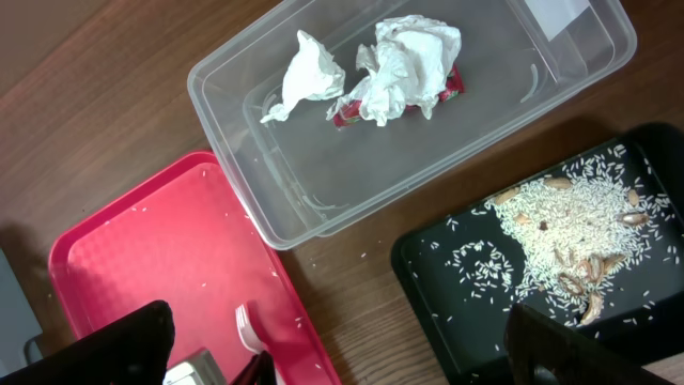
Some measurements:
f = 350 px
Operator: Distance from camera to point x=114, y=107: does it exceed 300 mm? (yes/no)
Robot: Yes
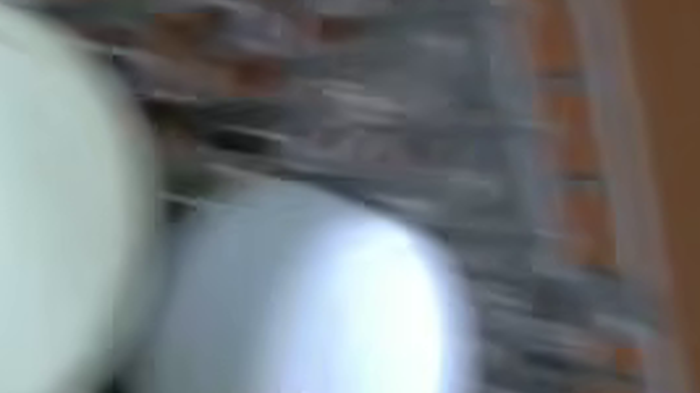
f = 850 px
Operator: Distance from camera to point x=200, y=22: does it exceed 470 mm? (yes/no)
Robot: No
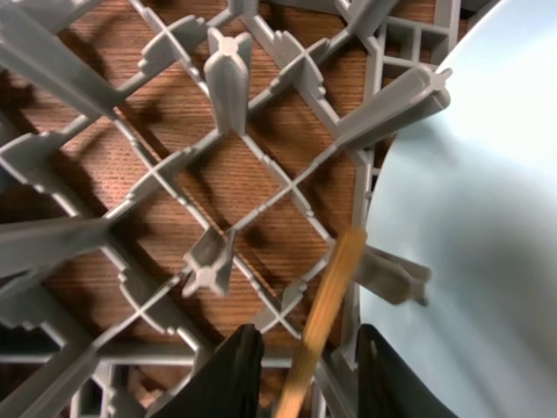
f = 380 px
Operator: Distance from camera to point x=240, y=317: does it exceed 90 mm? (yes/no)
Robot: Yes
